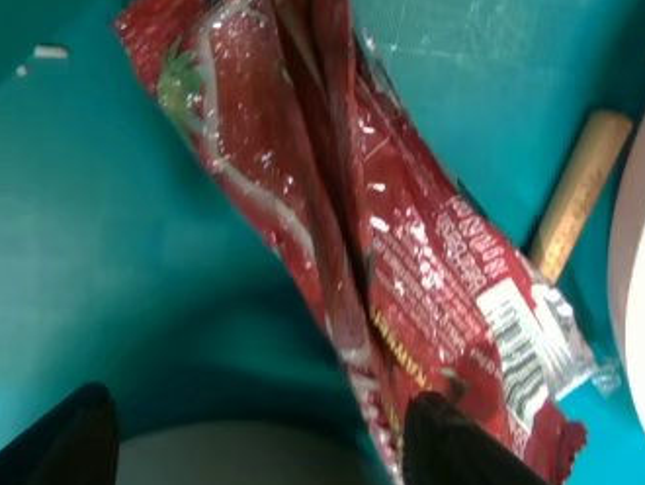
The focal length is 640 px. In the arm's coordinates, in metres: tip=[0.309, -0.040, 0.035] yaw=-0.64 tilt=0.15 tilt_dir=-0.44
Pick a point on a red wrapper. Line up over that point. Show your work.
Red wrapper: pixel (258, 75)
Going straight down, the gripper lands at: (230, 275)
Error right in the image ~ 0.003 m
Error up in the image ~ 0.046 m
Image right, in the arm's axes = (cos(yaw), sin(yaw)) = (cos(-0.64), sin(-0.64)) = (0.802, -0.597)
Image up, in the arm's axes = (-sin(yaw), cos(yaw)) = (0.597, 0.802)
Move = error right * image right + error up * image up = 0.003 * (0.802, -0.597) + 0.046 * (0.597, 0.802) = (0.030, 0.035) m
Goal = tip + move = (0.309, -0.040) + (0.030, 0.035) = (0.339, -0.005) m
Length of the move = sqrt(0.030**2 + 0.035**2) = 0.046 m
Lined up to begin with (within 0.02 m)? 0.046 >= 0.02, so no
